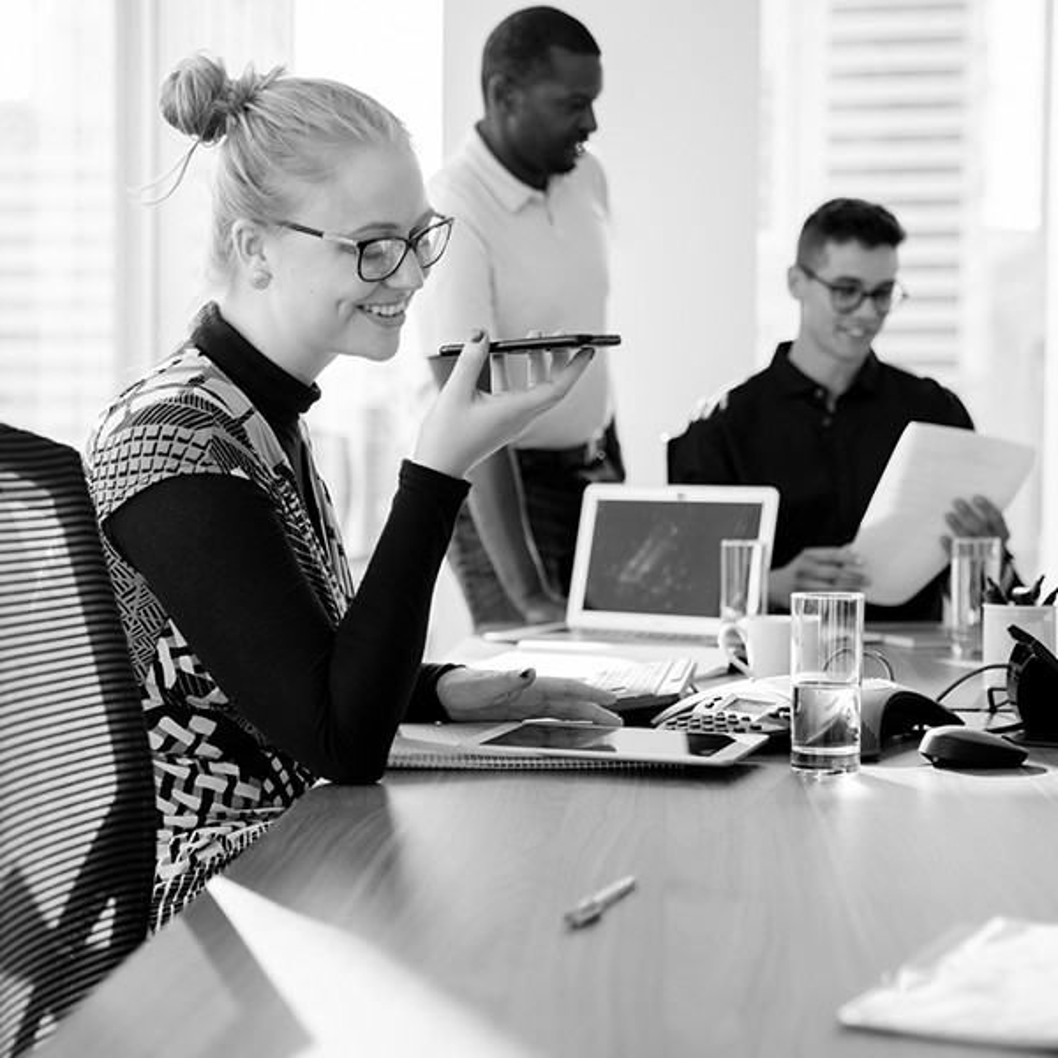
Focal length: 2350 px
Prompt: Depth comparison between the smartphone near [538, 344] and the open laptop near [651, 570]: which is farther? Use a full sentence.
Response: Of the smartphone near [538, 344] and the open laptop near [651, 570], the one farther from the camera is the open laptop.

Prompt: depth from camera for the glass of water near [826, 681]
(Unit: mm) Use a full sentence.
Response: Seen from the camera, the glass of water near [826, 681] lies at a depth of 1807 mm.

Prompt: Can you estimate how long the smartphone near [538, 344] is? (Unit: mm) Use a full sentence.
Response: Measured end to end, the smartphone near [538, 344] is approximately 149 mm.

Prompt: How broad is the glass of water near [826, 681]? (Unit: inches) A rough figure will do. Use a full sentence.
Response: Edge to edge, the glass of water near [826, 681] spans 2 in.

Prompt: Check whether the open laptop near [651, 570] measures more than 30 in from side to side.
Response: No

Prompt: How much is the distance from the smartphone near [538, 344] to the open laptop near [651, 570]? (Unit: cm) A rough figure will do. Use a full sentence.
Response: The straight-line distance between the smartphone near [538, 344] and the open laptop near [651, 570] is 97 cm.

